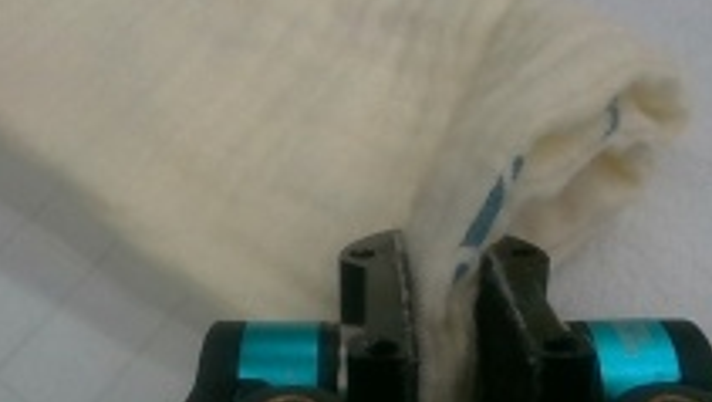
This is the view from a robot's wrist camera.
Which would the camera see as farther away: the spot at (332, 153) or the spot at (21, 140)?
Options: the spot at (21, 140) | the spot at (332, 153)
the spot at (21, 140)
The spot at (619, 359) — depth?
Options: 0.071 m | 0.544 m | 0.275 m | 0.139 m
0.071 m
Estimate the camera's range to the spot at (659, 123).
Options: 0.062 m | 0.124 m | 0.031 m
0.124 m
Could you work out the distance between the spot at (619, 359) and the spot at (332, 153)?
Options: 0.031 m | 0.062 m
0.062 m
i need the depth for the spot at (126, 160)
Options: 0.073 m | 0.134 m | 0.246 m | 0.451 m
0.134 m
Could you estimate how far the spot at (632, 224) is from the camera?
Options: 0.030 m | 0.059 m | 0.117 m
0.117 m
